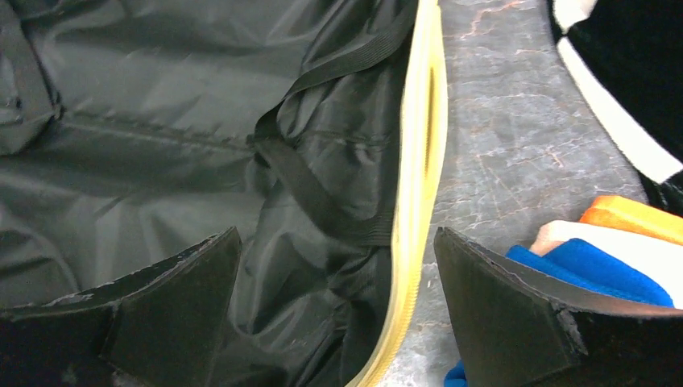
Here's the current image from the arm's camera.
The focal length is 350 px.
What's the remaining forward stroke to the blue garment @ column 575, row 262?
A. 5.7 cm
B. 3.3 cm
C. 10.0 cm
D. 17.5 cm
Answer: B. 3.3 cm
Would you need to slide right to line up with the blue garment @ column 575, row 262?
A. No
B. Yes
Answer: B. Yes
